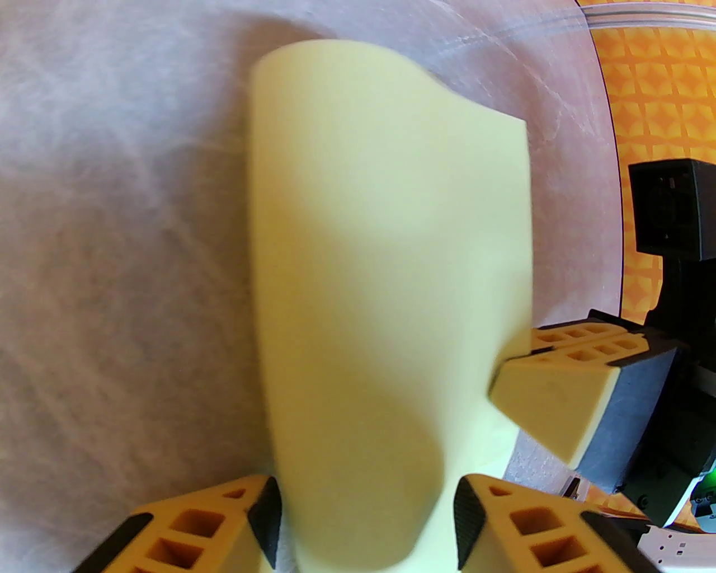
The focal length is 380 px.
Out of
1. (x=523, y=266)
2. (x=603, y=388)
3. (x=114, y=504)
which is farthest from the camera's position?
(x=523, y=266)

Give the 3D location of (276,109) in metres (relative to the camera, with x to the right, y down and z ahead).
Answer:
(-0.019, -0.045, 0.078)

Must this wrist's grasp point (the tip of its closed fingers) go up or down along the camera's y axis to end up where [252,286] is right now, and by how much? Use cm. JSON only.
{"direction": "up", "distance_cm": 4.9}

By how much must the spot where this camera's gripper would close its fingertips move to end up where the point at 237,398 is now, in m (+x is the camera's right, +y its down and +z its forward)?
(-0.025, -0.021, -0.002)

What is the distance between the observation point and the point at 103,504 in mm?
64

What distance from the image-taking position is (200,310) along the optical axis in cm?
8.1

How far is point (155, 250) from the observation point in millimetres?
71

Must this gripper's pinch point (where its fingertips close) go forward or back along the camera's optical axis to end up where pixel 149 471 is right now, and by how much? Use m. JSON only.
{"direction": "back", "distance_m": 0.018}

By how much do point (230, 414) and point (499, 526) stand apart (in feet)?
0.225

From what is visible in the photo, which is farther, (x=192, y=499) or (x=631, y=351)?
(x=631, y=351)

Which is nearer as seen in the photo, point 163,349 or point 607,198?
point 163,349

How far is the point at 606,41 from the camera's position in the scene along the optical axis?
1.306 ft

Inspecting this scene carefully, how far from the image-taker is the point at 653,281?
474 millimetres

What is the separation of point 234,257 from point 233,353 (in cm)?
2.3

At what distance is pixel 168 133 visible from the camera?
0.225 feet

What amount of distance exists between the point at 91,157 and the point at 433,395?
0.332 feet

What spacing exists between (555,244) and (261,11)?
0.218m

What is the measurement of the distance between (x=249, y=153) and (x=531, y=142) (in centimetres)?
17.5

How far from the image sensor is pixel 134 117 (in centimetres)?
6.2

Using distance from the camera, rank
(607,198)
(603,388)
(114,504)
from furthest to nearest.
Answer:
(607,198)
(603,388)
(114,504)

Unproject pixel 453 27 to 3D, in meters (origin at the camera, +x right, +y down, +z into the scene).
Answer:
(0.044, -0.125, 0.130)

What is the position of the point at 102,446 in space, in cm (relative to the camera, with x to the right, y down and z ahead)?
(-5.8, 3.3, 6.5)

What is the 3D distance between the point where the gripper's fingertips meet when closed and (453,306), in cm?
5.4

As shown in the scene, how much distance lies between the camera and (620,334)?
12.1 cm

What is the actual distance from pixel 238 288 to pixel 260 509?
0.171ft

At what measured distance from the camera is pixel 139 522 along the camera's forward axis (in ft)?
0.185
